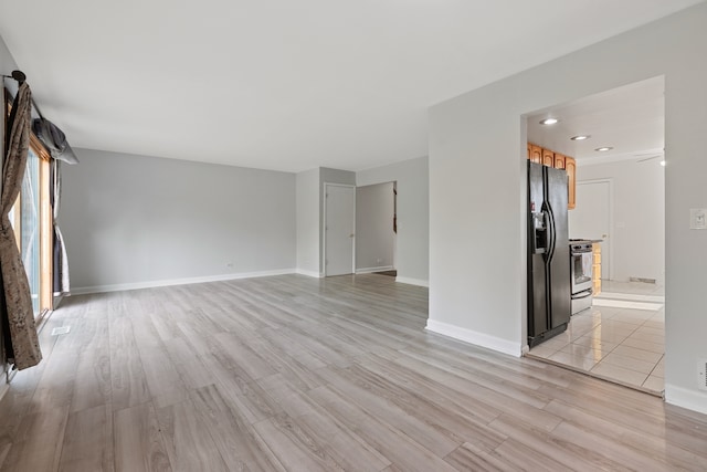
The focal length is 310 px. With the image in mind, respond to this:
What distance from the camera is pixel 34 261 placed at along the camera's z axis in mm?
3789

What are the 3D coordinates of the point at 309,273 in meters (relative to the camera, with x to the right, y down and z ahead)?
(-1.03, 0.88, 7.28)

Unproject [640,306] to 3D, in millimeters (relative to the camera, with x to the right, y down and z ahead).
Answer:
(3927, 969, 4242)

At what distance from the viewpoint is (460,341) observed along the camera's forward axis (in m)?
3.07

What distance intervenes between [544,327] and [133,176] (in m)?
6.75

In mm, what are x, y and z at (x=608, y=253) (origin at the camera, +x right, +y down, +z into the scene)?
(5021, 349, 6105)

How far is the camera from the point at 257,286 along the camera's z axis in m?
5.92

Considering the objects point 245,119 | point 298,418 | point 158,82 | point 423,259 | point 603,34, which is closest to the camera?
point 298,418

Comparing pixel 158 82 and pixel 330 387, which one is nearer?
pixel 330 387

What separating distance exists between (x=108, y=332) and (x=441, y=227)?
3.77 m

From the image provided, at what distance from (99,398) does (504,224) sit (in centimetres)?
332

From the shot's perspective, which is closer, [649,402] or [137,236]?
[649,402]

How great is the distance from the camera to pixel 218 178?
6.55 m

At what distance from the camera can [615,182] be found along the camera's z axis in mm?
5934

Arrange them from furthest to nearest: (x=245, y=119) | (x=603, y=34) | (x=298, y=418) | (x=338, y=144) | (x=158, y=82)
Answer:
(x=338, y=144) → (x=245, y=119) → (x=158, y=82) → (x=603, y=34) → (x=298, y=418)

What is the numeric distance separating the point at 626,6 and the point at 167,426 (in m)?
3.67

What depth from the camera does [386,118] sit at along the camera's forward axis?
3889 mm

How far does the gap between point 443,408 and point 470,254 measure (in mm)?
1536

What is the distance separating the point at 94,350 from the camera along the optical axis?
2.85m

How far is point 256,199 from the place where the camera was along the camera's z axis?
7.06 m

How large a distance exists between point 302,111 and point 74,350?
130 inches

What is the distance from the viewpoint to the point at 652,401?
6.45 ft

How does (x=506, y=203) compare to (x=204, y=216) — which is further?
(x=204, y=216)
